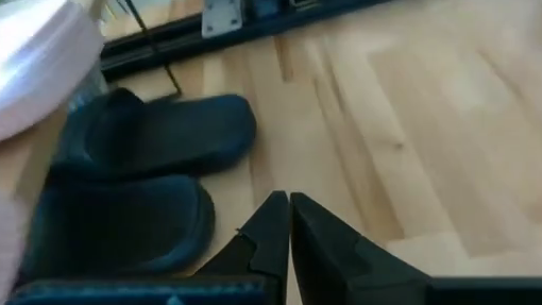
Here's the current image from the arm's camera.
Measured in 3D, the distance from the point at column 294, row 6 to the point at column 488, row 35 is 211mm.
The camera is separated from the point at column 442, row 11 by 376mm.
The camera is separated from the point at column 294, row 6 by 422mm.
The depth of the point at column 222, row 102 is 331mm.
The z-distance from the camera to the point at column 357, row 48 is 375mm.
